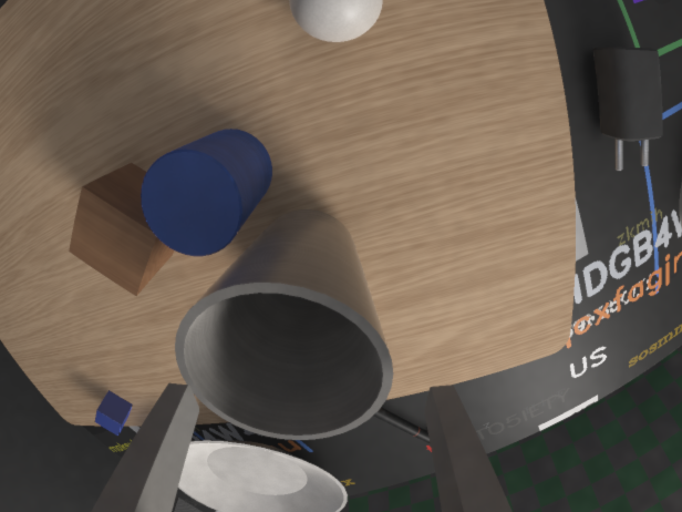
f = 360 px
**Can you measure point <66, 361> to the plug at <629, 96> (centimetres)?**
39.4 cm

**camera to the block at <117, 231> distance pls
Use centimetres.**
12.5 cm

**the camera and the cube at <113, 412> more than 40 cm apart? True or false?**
False

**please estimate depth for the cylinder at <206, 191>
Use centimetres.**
10.8 cm

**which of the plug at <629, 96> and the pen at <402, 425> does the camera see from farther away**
The pen

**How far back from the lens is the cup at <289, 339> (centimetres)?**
15.3 cm

